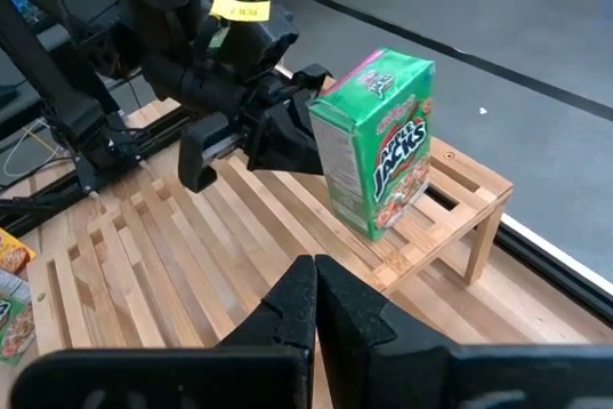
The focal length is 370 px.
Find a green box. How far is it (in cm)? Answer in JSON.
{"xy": [378, 136], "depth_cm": 22.7}
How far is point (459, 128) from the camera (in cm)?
172.5
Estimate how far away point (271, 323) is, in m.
0.065
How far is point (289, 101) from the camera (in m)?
0.319
